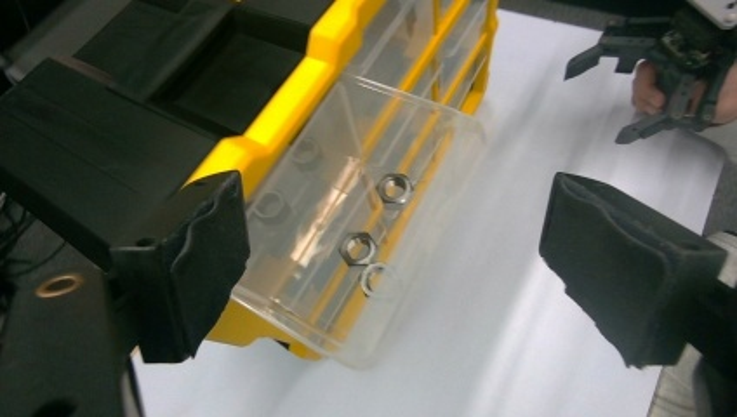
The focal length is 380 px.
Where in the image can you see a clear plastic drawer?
(365, 226)

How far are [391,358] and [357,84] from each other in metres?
0.311

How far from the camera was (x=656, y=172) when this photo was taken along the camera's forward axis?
44.5 cm

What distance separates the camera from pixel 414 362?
0.399 m

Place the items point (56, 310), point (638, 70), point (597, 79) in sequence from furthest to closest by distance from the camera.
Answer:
point (597, 79), point (638, 70), point (56, 310)

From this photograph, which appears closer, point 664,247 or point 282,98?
point 664,247

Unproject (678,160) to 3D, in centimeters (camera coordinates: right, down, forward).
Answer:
(37.3, -5.6, 44.6)

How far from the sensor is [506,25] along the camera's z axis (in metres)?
0.572

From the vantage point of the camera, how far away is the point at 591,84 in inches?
19.98

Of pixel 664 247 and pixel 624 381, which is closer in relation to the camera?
pixel 664 247

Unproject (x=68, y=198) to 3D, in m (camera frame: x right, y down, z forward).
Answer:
(-0.125, -0.004, 0.156)

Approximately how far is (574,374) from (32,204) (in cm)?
44.4

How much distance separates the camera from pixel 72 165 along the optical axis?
16.3 centimetres

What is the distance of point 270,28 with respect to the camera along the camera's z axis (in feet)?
0.612

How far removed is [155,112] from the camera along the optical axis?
17.1cm

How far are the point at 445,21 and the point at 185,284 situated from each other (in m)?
0.296

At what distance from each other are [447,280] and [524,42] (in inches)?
14.88

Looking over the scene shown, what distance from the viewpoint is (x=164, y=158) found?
15.7 centimetres
